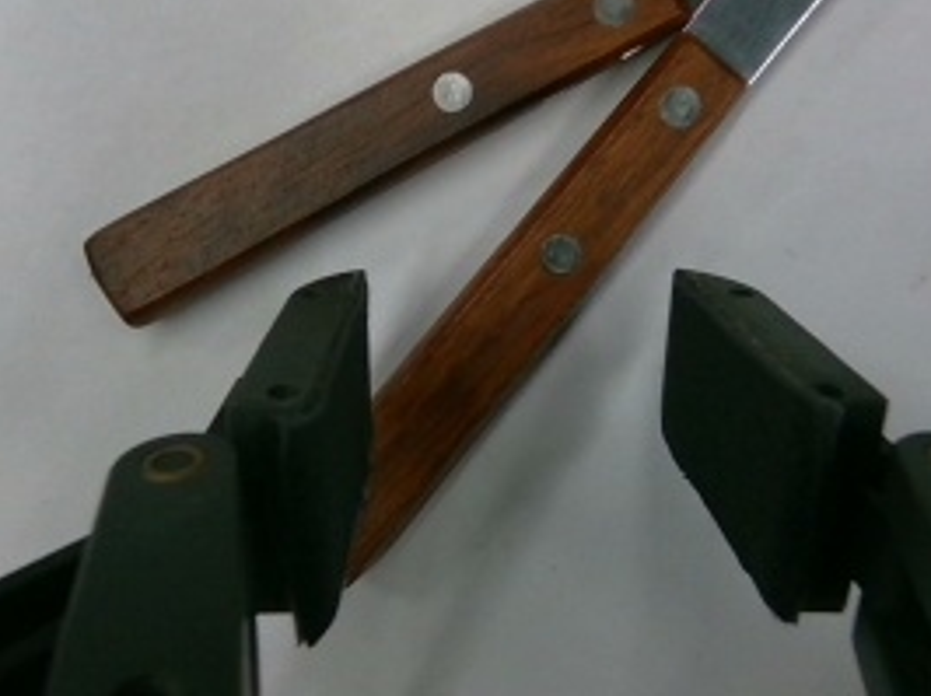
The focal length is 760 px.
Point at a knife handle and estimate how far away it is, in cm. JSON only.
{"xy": [187, 236], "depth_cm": 11.7}
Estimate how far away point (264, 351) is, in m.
0.080
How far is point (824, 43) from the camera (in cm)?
12.0
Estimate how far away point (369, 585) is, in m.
0.123
